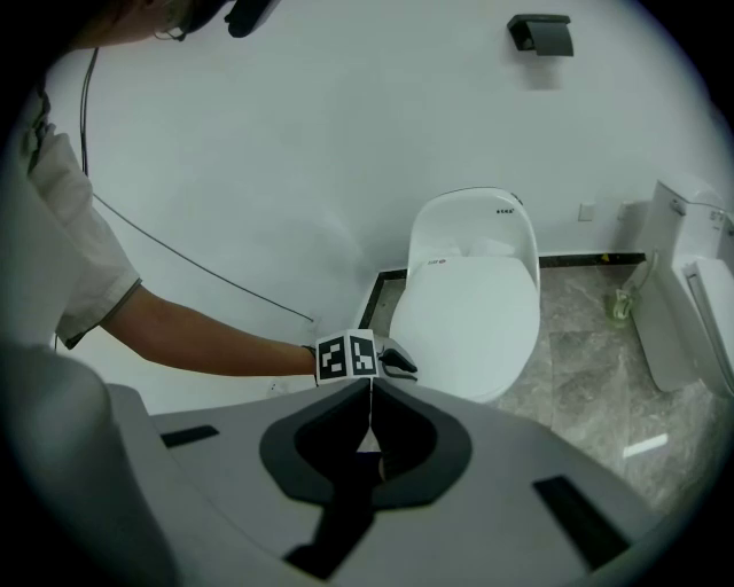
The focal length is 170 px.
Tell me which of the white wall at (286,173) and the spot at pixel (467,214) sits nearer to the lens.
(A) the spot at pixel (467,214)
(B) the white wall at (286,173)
A
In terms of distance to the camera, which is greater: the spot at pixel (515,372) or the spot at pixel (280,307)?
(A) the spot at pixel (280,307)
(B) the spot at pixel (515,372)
A
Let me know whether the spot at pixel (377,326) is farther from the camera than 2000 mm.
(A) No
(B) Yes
A
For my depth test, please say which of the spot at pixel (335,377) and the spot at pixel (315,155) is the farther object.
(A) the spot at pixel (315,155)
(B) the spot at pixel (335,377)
A
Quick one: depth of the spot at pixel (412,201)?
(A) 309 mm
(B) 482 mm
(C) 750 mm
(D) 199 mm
C
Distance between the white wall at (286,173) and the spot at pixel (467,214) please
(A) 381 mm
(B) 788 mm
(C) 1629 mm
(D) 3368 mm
B
